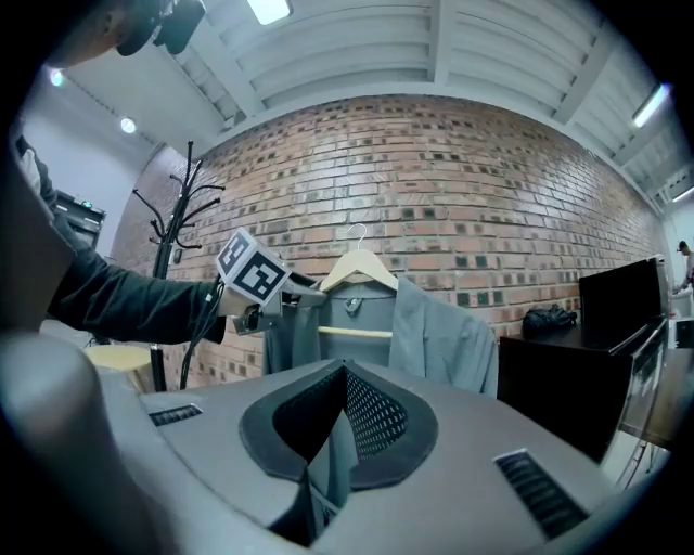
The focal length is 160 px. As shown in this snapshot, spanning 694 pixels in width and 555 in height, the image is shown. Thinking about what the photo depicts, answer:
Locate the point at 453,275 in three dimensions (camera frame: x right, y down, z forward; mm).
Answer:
(373, 7, 504)

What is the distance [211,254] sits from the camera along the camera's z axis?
2.425 ft

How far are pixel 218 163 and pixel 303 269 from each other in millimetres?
1233

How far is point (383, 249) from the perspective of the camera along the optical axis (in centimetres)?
56.7

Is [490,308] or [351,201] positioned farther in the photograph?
[351,201]

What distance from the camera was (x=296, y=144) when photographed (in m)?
0.778

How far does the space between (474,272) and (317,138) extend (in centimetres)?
101.6

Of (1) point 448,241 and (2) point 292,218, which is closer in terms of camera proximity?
(1) point 448,241

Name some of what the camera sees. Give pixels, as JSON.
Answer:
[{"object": "cloth", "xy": [325, 461]}]

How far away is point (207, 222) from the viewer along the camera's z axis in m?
0.803

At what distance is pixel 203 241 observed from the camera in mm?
780

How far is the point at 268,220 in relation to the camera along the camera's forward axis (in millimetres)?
695

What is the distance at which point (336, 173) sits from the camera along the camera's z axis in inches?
26.59

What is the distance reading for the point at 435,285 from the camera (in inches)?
20.09

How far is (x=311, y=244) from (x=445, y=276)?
504mm

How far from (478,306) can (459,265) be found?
0.160m

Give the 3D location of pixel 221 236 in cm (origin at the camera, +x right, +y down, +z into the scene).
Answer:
(-66.8, -19.9, 74.6)

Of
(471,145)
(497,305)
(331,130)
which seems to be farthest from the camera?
(331,130)
